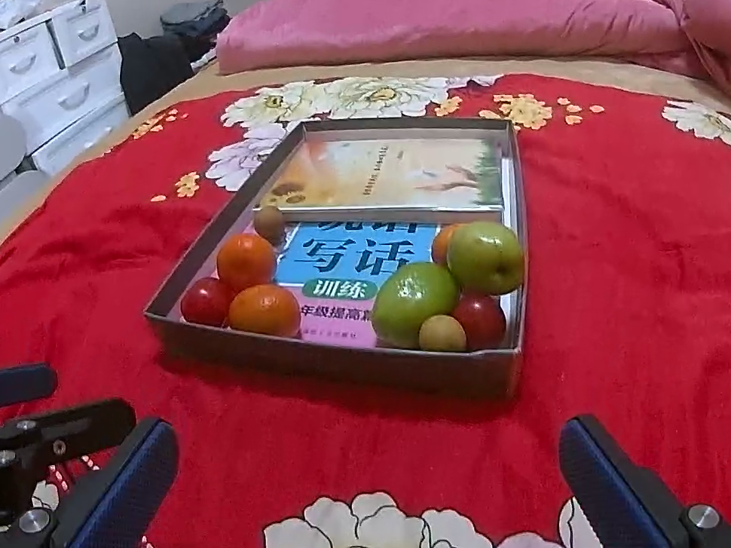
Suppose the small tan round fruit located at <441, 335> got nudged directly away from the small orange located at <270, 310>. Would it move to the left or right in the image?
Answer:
Right
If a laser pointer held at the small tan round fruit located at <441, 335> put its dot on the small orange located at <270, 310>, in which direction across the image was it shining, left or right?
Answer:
Left
